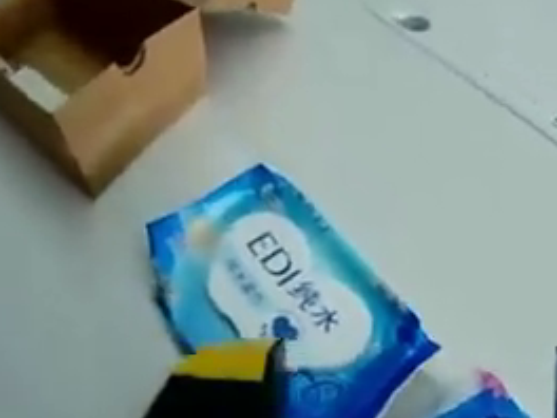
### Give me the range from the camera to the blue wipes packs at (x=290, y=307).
Roughly 25.7cm from the viewpoint.

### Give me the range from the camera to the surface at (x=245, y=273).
Roughly 26.9cm from the viewpoint.

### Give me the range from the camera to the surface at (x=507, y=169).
Roughly 35.1cm from the viewpoint.

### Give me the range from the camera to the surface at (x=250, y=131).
Roughly 38.7cm from the viewpoint.

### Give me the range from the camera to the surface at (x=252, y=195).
Roughly 30.2cm from the viewpoint.

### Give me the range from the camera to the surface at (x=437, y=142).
Roughly 37.4cm from the viewpoint.

